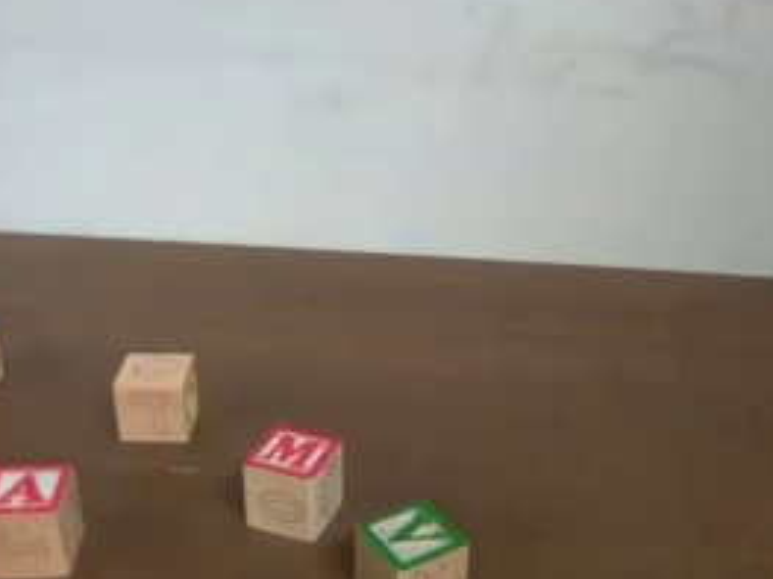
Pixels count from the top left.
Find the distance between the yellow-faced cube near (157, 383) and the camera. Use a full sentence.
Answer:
The estimated depth of the yellow-faced cube near (157, 383) from the camera is 421 mm.
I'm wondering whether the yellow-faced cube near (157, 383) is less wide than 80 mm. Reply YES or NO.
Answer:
YES
